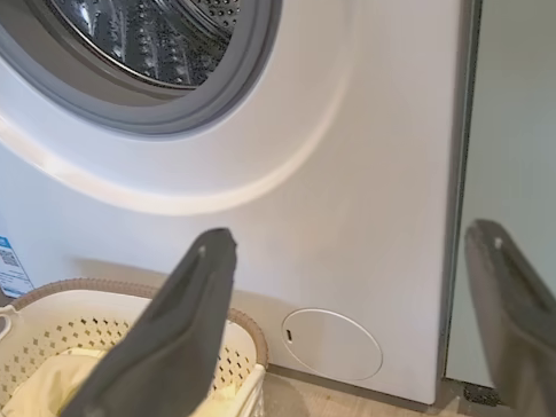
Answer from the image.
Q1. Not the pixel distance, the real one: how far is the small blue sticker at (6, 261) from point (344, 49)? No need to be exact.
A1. 560 mm

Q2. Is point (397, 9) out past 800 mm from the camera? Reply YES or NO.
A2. NO

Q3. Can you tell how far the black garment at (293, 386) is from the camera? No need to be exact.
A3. black garment not visible

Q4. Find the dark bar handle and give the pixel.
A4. not in frame

